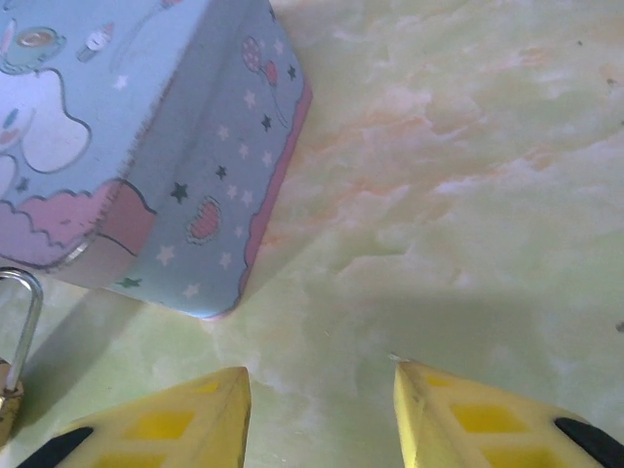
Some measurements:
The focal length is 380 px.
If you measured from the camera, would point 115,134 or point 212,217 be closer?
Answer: point 115,134
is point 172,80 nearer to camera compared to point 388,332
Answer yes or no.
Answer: yes
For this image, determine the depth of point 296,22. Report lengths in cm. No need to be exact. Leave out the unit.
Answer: 21
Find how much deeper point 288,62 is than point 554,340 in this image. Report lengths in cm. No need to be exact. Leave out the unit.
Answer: 5
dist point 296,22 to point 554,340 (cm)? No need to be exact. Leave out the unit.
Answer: 20
